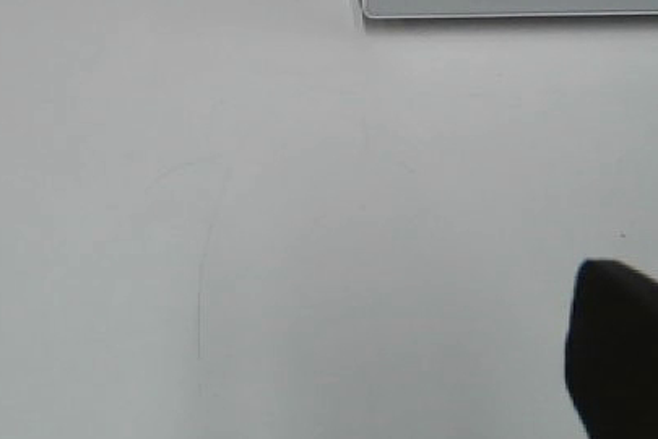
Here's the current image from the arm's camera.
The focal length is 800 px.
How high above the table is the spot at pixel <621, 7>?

19 mm

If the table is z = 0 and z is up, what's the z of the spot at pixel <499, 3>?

24 mm

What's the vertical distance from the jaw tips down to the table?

246 mm

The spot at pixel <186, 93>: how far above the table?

0 mm

